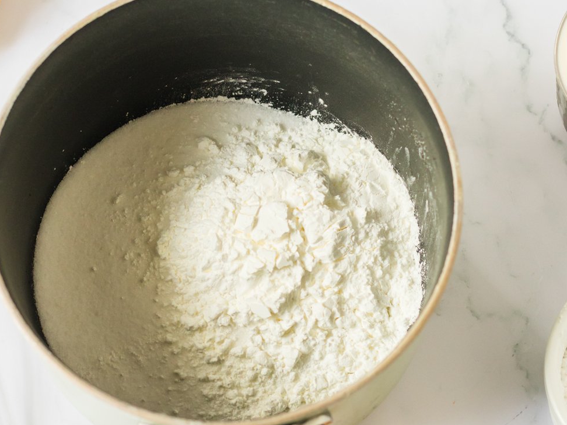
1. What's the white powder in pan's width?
16.0 centimetres
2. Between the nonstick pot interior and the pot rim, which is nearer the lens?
the pot rim
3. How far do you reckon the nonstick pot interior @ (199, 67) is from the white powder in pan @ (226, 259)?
9.7 centimetres
